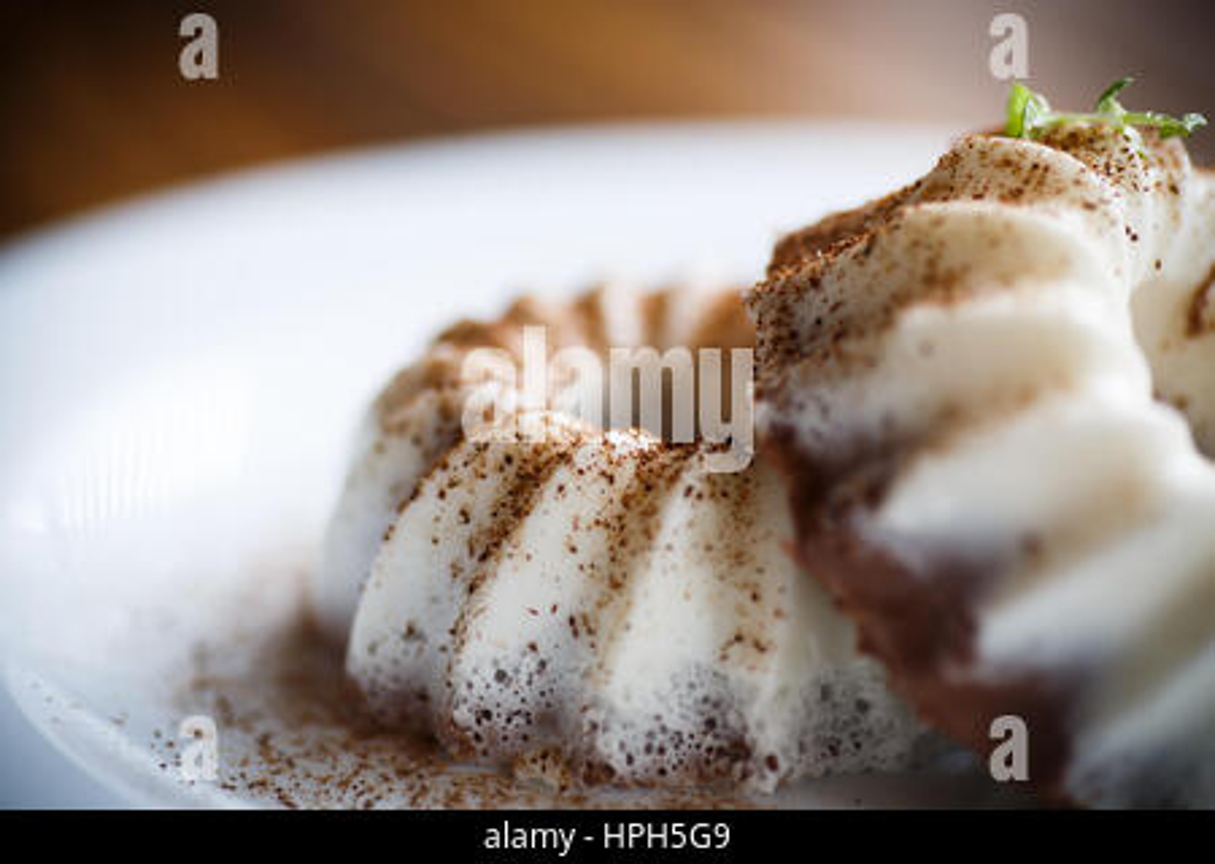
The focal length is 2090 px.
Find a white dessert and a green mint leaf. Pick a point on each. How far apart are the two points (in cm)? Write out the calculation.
White dessert: pixel (595, 581), depth ~ 25.8 cm
Green mint leaf: pixel (1105, 114), depth ~ 25.6 cm
Gap in the image plane ~ 8.5 cm
Depth gap = 25.8 - 25.6 = 0.2 cm
Distance = sqrt(gap in the image plane**2 + depth gap**2) = sqrt(8.5**2 + 0.2**2) = 8.5 cm
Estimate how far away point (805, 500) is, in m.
0.23
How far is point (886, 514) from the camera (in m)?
0.22
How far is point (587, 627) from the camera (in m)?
0.26
